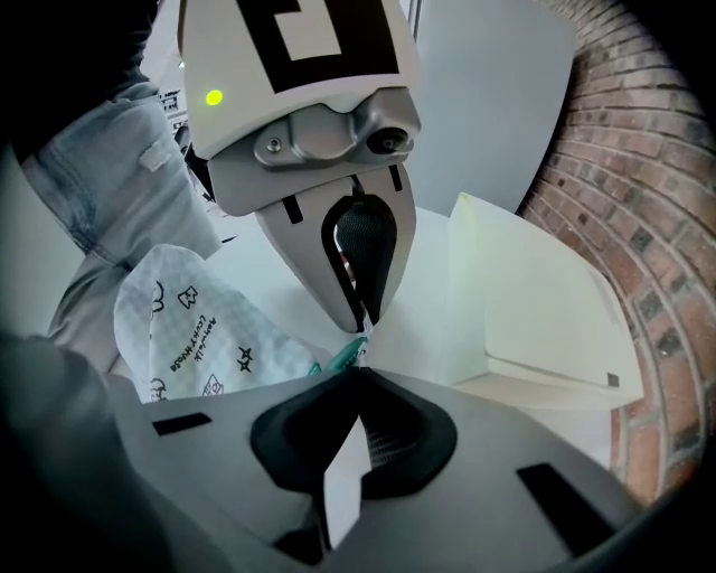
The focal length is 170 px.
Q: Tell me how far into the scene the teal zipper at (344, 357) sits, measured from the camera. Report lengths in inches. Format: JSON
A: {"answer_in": 4.4}
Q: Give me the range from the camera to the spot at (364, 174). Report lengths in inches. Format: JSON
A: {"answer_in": 4.0}
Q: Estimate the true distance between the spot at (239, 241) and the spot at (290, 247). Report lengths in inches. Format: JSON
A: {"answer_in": 6.6}
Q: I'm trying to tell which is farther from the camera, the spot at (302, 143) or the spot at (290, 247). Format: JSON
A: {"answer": "spot at (290, 247)"}
